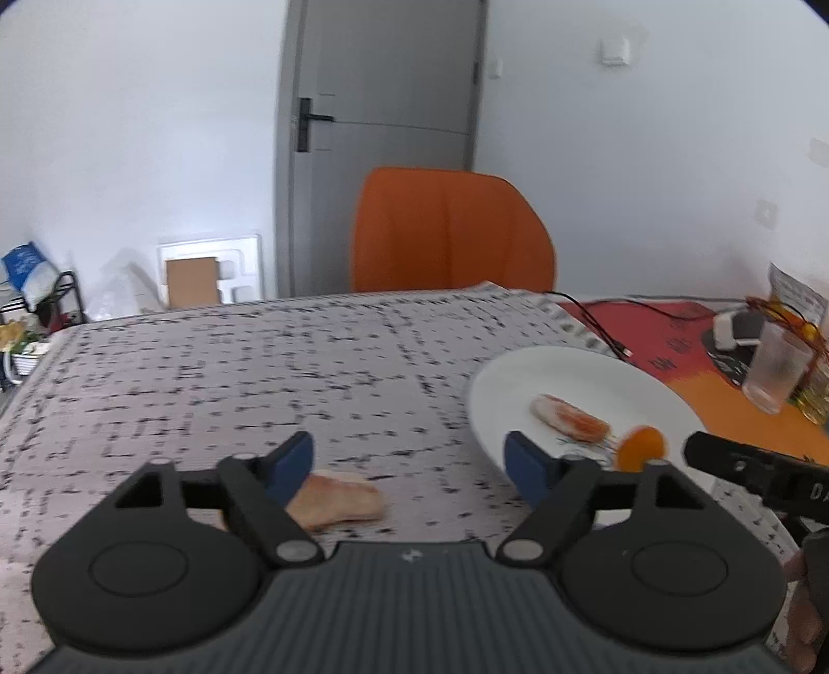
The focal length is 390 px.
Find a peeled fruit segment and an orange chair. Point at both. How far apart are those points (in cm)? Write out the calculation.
Peeled fruit segment: at (570, 419), depth ≈ 27.3 cm
Orange chair: at (451, 234), depth ≈ 78.9 cm
Offset in the image plane ≈ 29.5 cm
Depth offset = 78.9 - 27.3 = 51.6 cm
Straight-line distance = sqrt(offset in the image plane^2 + depth offset^2) = sqrt(29.5^2 + 51.6^2) = 59.4 cm
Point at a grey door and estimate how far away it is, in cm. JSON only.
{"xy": [384, 104], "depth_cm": 137.8}
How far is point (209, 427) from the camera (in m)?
0.253
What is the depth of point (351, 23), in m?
1.147
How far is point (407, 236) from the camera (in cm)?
71.3
